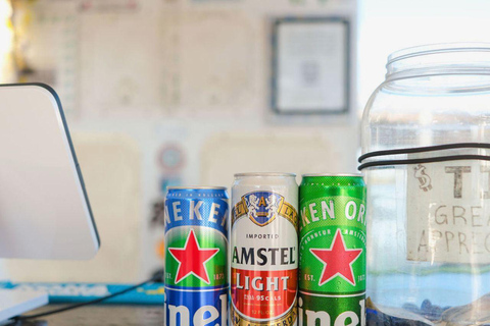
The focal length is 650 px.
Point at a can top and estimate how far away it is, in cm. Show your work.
Pixel: (331, 174)
Edges: (301, 175), (361, 174)
Size in pixels = √((361 − 301)² + (175 − 174)²) = 60 px
Actual size ≈ 5.8 cm
Depth = focal length × actual size / size in pixels = 650 × 5.8 / 60 = 62.8 cm
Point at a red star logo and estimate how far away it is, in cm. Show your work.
Pixel: (337, 260)
Edges: (331, 279), (339, 229)
Size in pixels = √((339 − 331)² + (279 − 229)²) = 51 px
Actual size ≈ 4.7 cm
Depth = focal length × actual size / size in pixels = 650 × 4.7 / 51 = 59.9 cm
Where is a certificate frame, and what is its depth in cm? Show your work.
Pixel: (280, 73)
Edges: (309, 114), (311, 16)
Size in pixels = √((311 − 309)² + (114 − 16)²) = 98 px
Actual size ≈ 27.0 cm
Depth = focal length × actual size / size in pixels = 650 × 27.0 / 98 = 179.1 cm
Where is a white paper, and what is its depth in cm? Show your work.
Pixel: (311, 66)
Edges: (309, 110), (314, 21)
Size in pixels = √((314 − 309)² + (110 − 21)²) = 89 px
Actual size ≈ 24.6 cm
Depth = focal length × actual size / size in pixels = 650 × 24.6 / 89 = 179.7 cm
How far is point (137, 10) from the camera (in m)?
1.814
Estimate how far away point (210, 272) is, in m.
0.618
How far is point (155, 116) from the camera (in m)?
1.815
